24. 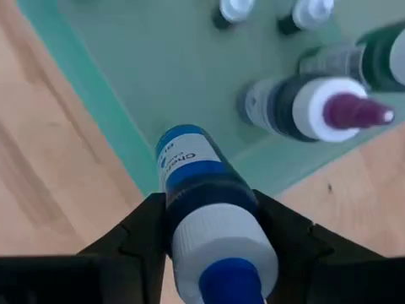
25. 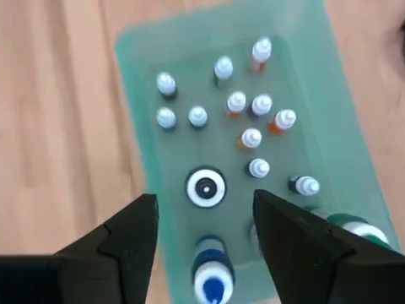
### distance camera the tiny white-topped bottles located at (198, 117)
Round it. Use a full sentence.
In this image, the depth of the tiny white-topped bottles located at (198, 117) is roughly 25 centimeters.

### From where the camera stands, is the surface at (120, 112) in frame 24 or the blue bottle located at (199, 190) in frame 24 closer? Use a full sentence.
The nearer to the camera, of the surface at (120, 112) in frame 24 and the blue bottle located at (199, 190) in frame 24, is the blue bottle located at (199, 190) in frame 24.

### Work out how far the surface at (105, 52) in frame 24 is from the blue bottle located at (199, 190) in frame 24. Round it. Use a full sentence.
The surface at (105, 52) in frame 24 and the blue bottle located at (199, 190) in frame 24 sit about 15 centimeters from each other.

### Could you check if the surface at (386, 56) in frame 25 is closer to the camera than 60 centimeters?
yes

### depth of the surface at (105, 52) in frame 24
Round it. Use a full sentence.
The range from the camera to the surface at (105, 52) in frame 24 is 19 centimeters.

